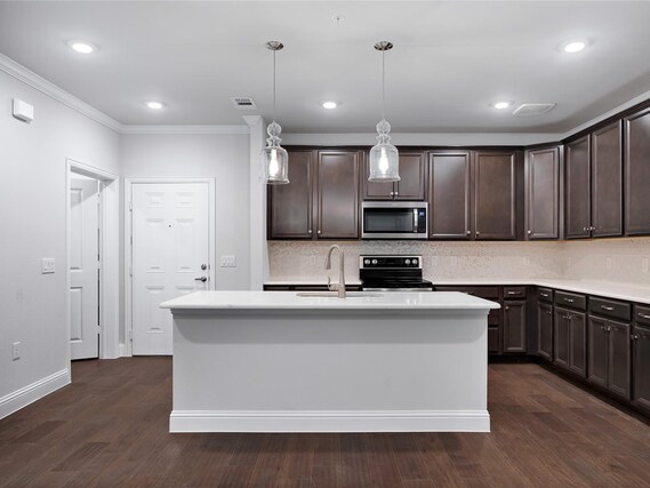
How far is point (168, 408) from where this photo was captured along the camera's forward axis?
3.43 m

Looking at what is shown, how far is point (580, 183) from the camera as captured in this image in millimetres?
4369

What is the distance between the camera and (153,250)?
506 cm

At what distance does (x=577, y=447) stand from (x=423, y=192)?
300 cm

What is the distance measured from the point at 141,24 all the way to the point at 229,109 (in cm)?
163

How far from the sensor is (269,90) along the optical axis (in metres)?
3.86

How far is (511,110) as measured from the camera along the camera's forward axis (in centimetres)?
433

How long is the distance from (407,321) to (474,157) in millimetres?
2833

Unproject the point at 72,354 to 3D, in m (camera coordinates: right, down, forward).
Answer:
(-2.70, 1.19, 4.81)

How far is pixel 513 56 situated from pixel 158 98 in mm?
3035

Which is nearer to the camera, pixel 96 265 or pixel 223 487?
pixel 223 487

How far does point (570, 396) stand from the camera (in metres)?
3.67

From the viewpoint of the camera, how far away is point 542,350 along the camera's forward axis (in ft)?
14.9

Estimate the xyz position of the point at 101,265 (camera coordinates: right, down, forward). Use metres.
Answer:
(-2.46, 0.24, 4.93)

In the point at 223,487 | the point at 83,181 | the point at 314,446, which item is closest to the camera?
the point at 223,487

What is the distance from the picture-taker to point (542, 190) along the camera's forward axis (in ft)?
15.9

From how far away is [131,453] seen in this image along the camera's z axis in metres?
2.69

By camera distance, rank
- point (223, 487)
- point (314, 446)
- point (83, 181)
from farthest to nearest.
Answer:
1. point (83, 181)
2. point (314, 446)
3. point (223, 487)

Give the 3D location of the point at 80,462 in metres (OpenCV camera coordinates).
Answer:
(-1.41, 1.26, 2.59)

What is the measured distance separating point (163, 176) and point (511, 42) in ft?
12.4

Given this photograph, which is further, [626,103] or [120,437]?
[626,103]

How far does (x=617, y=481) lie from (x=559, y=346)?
2.08 meters
